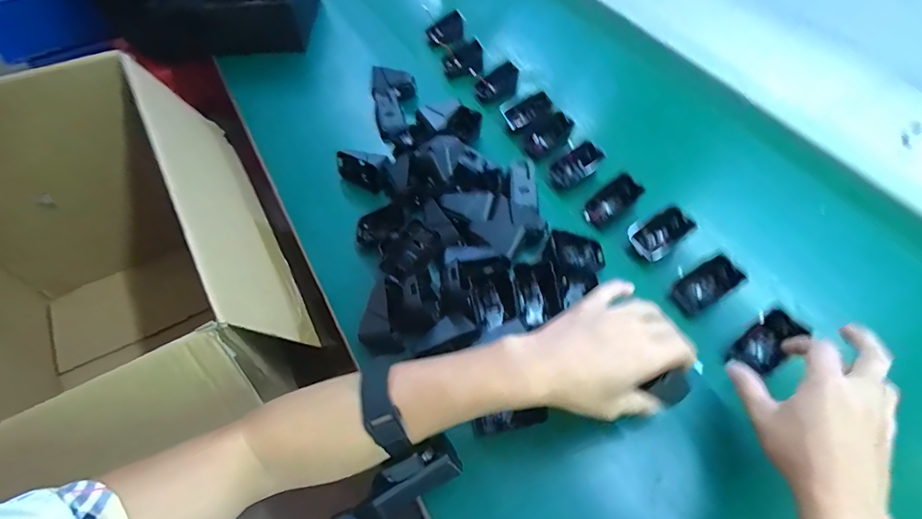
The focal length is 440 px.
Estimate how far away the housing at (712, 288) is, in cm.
47.6
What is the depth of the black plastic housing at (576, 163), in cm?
57.6
